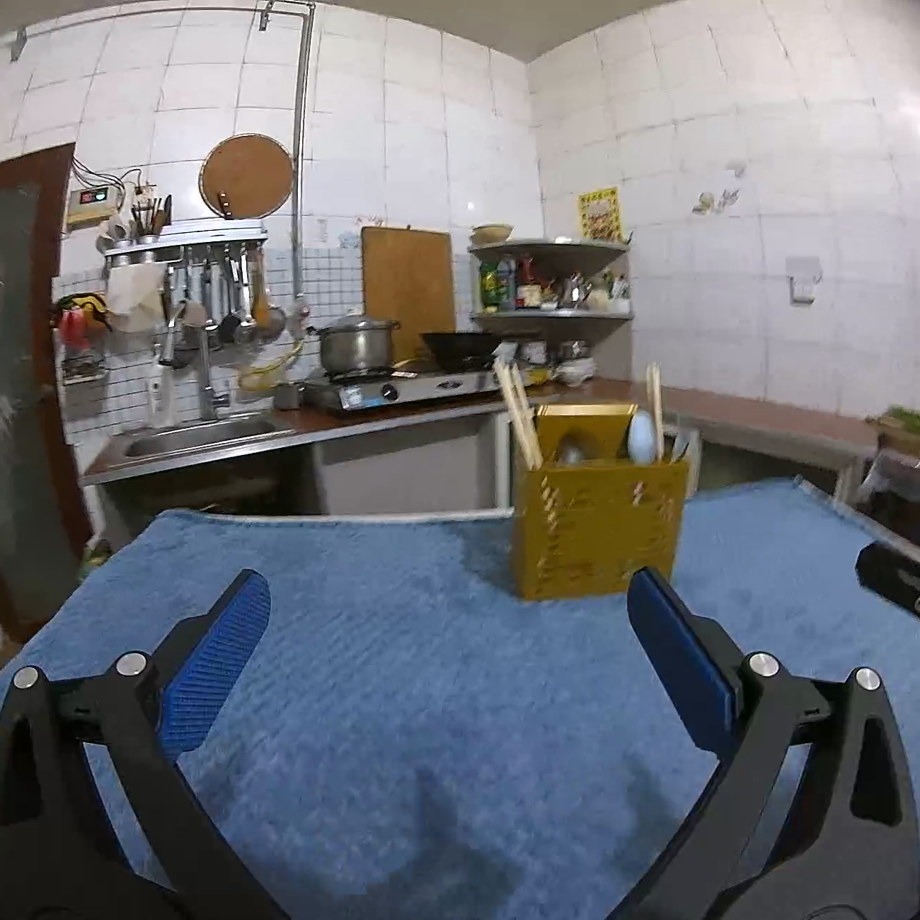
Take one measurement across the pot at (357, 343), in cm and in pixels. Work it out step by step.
Actual size ≈ 21.9 cm
Opposite edges: (320, 347), (391, 342)
Size in the image = sqrt((391 - 320)^2 + (347 - 342)^2) = 71 px
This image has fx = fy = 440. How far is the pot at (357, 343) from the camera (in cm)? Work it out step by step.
Depth = focal length * actual size / size in the image = 440 * 21.9 / 71 = 135.7 cm
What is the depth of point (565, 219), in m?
1.940
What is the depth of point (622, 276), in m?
1.738
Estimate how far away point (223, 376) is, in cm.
134.8
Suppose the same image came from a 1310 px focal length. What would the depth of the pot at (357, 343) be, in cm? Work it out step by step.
Depth = focal length * actual size / size in the image = 1310 * 21.9 / 71 = 404.1 cm
